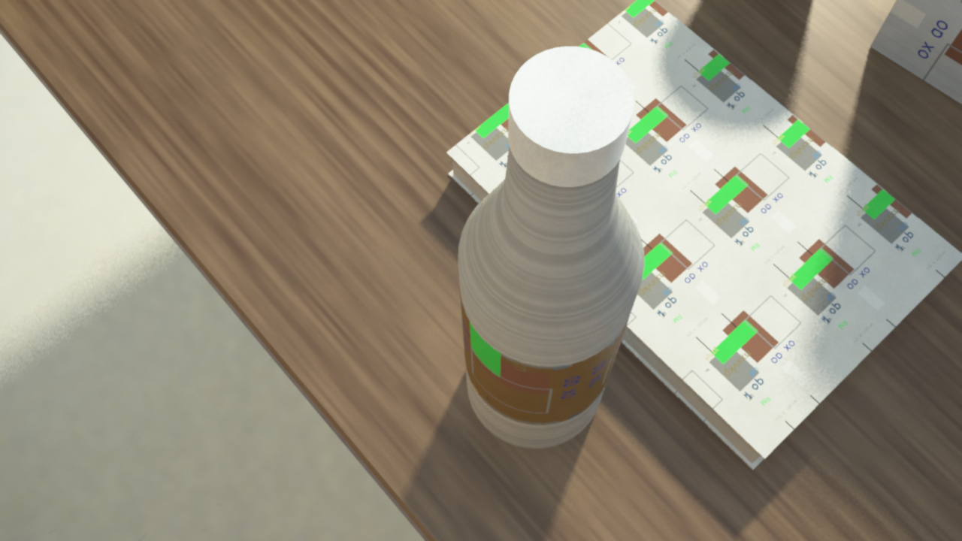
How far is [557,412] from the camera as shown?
0.400 meters

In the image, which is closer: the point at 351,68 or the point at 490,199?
the point at 490,199

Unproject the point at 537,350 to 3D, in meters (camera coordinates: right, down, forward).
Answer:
(0.018, 0.025, 0.331)

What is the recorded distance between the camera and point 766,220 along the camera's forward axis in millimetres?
469

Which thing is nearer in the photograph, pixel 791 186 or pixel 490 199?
pixel 490 199

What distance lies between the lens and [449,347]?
1.541 feet

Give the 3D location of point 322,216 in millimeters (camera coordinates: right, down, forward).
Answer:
(-75, -26, 496)

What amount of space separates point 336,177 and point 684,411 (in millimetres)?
197

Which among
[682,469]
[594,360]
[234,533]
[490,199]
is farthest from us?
[234,533]

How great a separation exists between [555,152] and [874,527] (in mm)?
276

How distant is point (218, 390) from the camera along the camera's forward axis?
1139 millimetres

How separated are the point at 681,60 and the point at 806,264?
0.385 ft

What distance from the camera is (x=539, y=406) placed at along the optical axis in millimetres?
389

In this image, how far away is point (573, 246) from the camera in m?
0.292

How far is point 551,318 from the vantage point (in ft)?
1.034

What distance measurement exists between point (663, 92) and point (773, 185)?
0.069 metres

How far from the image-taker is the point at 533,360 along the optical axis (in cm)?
34.1
